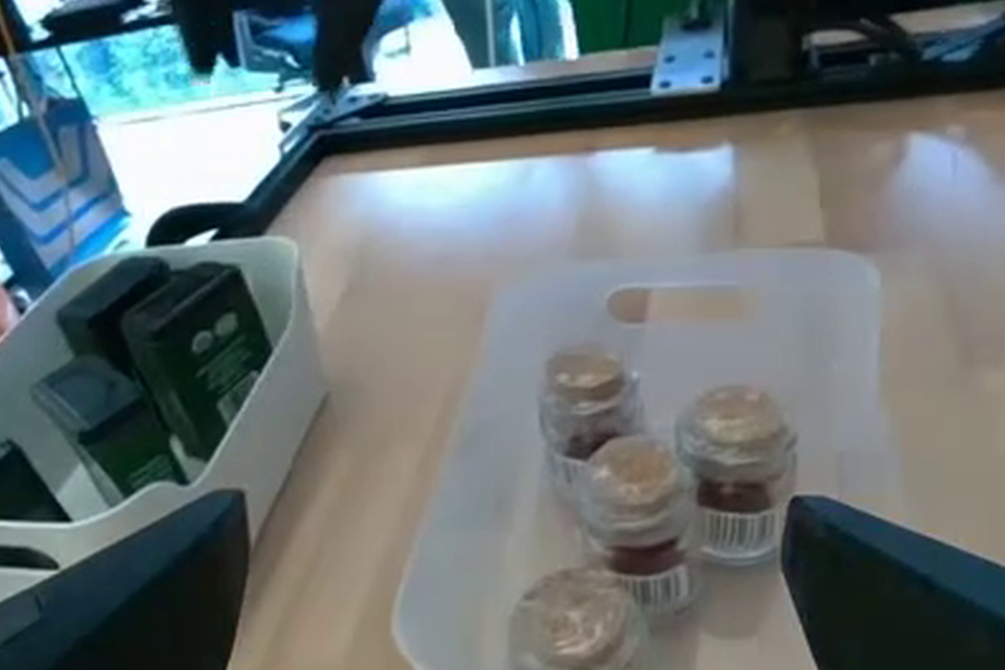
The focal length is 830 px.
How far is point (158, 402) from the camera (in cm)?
38.5
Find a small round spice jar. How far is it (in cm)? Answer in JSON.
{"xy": [732, 435], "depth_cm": 27.5}
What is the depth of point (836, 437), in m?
0.338
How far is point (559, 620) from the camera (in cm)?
23.1
